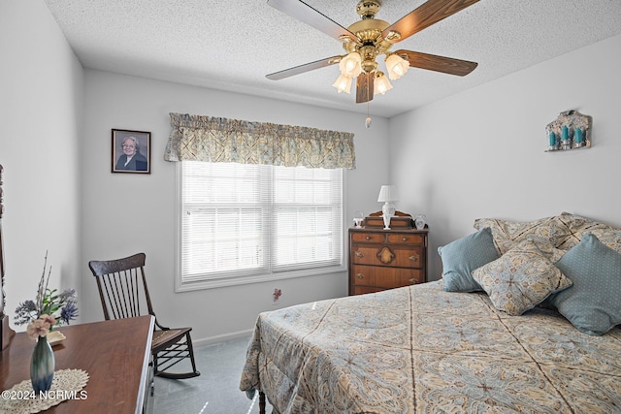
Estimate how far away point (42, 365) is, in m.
0.953
